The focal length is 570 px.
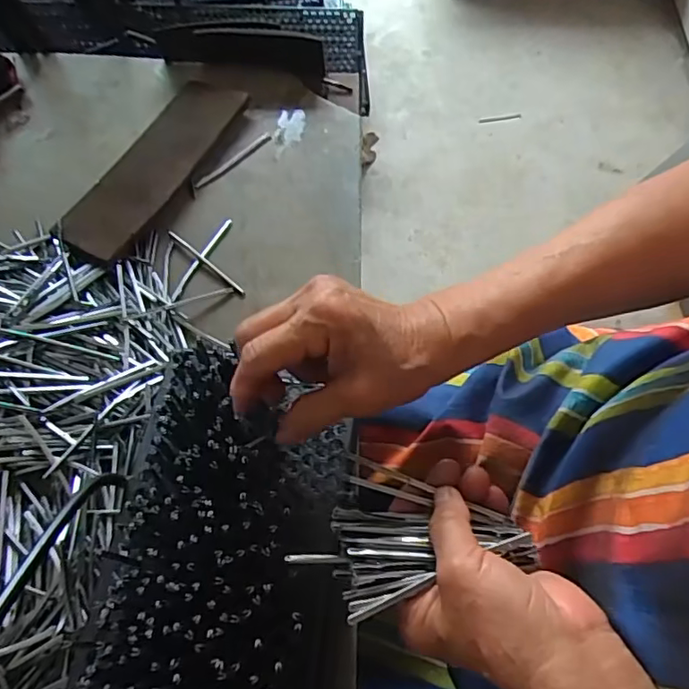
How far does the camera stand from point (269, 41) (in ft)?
2.096

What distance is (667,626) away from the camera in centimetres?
25.0

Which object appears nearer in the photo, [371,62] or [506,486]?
[506,486]

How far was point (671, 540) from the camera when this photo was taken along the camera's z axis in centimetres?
25.3

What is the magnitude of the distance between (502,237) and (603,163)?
32.0 cm

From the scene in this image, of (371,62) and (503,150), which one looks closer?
(503,150)

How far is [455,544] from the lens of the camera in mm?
285

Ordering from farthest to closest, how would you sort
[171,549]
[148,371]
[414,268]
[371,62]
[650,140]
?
[371,62] > [650,140] > [414,268] > [148,371] > [171,549]

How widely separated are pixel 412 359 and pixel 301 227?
0.312 m

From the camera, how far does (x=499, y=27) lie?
4.947 feet

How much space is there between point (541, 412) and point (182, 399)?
0.273 m

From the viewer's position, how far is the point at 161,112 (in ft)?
2.103

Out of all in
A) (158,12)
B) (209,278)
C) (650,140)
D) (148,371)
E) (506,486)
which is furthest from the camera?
(650,140)

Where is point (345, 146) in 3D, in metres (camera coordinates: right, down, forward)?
(0.001, -0.214, 0.615)

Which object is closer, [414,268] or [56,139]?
[56,139]

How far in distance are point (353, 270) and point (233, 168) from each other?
0.180 meters

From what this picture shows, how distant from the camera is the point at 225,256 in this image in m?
0.555

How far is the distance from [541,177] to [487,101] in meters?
0.256

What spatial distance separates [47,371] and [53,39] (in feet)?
1.406

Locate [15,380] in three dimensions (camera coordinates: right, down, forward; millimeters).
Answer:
(-275, 30, 476)

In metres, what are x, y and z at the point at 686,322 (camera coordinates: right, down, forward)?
(0.255, -0.016, 0.424)

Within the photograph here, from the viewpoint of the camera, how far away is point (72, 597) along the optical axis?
1.292ft

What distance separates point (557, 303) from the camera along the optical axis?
0.326 m
